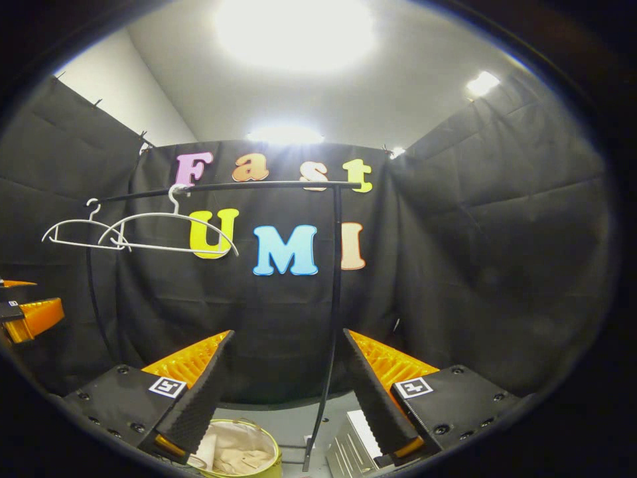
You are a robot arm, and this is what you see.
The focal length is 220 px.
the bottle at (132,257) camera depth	Not in the image.
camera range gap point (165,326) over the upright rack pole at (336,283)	13.8 in.
